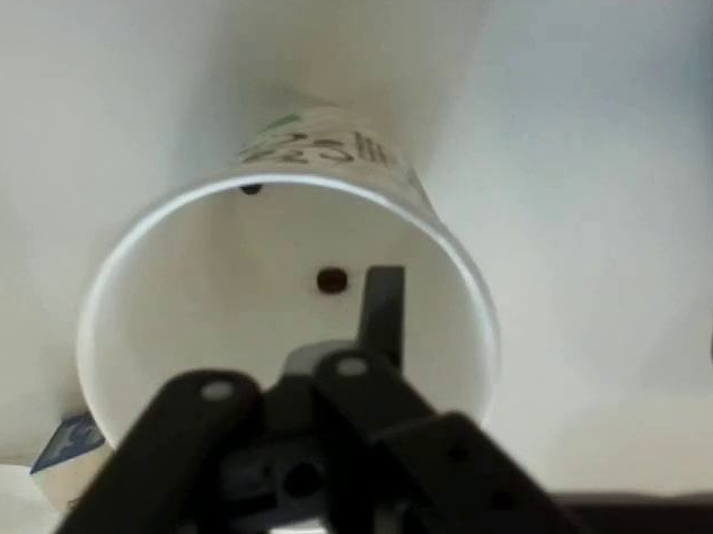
Is the spot at 269,490 at a shallower depth than the spot at 88,145? Answer yes or no.
Yes
Checking: how far is the spot at 60,301 from the paper cup at 244,283 (cm)? Round it. Just the number.
7
Work out how far the spot at 5,139 is from the camera's viewpoint. (Unit: cm) Round it. Just the number.
28
Along the viewing direction, how far away is the paper cup at 244,283 (cm)? Round it. Just the number.
28
Find the distance between the spot at 603,138 and the camera. (Unit: cm) Round it. Just the number.
27
Along the viewing direction, how far away is the spot at 348,261 (cm)? Round it. Just the number.
29
What is the distance between the camera and the spot at 60,301 (cm)? Round it. Just the number.
30
